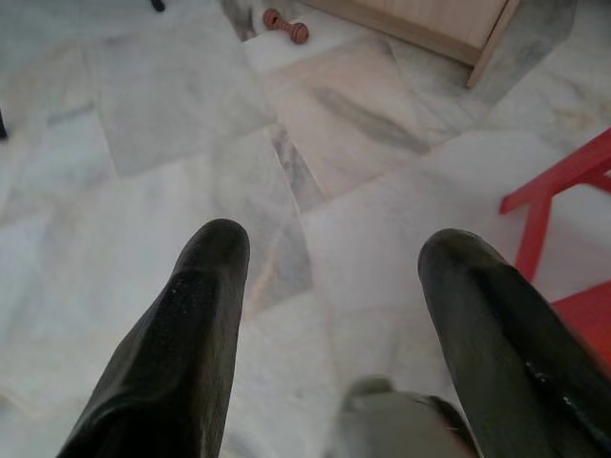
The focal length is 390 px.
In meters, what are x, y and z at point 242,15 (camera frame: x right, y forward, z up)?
(-0.144, 0.843, 0.466)

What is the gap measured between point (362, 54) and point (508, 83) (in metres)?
0.30

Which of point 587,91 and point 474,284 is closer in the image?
point 474,284

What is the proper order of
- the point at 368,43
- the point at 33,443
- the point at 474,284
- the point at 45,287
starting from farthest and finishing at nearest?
the point at 368,43 → the point at 45,287 → the point at 33,443 → the point at 474,284

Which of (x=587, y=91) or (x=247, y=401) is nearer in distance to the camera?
(x=247, y=401)

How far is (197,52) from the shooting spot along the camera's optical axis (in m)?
0.81

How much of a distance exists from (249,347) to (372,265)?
0.732 ft

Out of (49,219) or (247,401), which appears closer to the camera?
(247,401)

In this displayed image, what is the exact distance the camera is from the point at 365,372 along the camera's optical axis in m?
0.54

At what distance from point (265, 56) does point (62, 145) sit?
1.415 feet

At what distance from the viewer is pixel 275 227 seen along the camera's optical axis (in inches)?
25.10

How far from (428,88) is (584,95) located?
31.2cm

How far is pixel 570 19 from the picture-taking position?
0.84m

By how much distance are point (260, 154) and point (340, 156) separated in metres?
0.14

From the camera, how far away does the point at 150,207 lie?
65.5 cm

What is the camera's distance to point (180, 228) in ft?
2.09

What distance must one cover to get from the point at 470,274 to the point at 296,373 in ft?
1.66

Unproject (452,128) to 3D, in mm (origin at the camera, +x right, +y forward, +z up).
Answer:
(271, 725, 189)

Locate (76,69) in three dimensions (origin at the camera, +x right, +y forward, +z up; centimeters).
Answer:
(-48.0, 80.2, 33.3)

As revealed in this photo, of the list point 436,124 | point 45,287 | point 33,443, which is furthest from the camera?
point 436,124

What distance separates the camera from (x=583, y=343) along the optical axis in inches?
2.41

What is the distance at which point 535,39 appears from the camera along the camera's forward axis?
0.82m

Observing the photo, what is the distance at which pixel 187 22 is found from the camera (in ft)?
2.76
